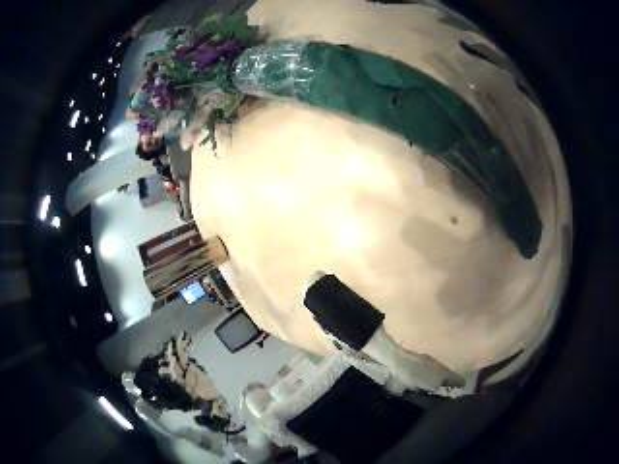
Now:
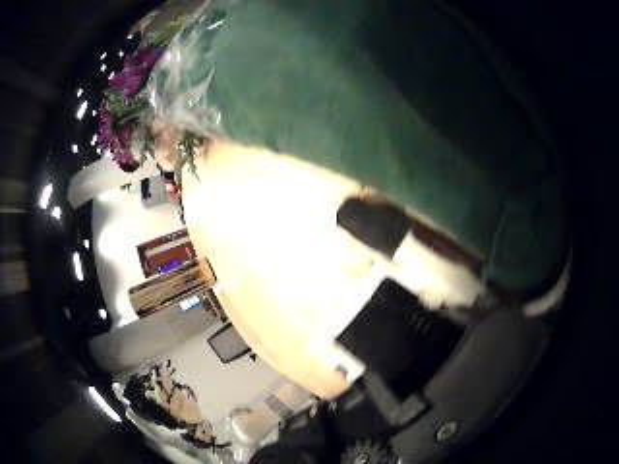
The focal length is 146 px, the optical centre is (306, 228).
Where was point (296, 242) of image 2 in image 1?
[313, 178]
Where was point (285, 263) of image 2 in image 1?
[304, 199]
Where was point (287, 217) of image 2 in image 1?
[306, 163]
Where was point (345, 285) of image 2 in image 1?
[346, 198]
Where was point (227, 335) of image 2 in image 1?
[234, 324]
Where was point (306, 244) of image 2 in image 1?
[320, 177]
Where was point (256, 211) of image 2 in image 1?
[281, 166]
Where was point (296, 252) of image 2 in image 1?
[313, 185]
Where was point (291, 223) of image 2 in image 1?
[309, 166]
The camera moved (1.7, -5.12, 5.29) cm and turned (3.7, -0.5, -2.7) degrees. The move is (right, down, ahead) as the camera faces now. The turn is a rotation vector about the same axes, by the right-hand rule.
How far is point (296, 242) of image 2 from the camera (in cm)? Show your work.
Match in image 1: (313, 178)
Lens distortion: small
With the camera's turn undone = (313, 178) rotated by (-3.7, 0.5, 2.7) degrees = (316, 189)
Shift in y = 189 − 242 = -53 px
Pixels from centre = 189 − 228 = -39 px
Depth = (focal length × move down − pixels from centre × move ahead) ÷ shift = (146 × (-5.12) − (-39) × 5.29) ÷ (-53) = (-747.52 − (-206.31)) ÷ (-53) = -541.21 ÷ (-53) = 10.2 cm
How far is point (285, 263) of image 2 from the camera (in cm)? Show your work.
Match in image 1: (304, 199)
Lens distortion: small
With the camera's turn undone = (304, 199) rotated by (-3.7, 0.5, 2.7) degrees = (306, 209)
Shift in y = 209 − 263 = -54 px
Pixels from centre = 209 − 228 = -19 px
Depth = (focal length × move down − pixels from centre × move ahead) ÷ shift = (146 × (-5.12) − (-19) × 5.29) ÷ (-54) = (-747.52 − (-100.51)) ÷ (-54) = -647.01 ÷ (-54) = 12.0 cm
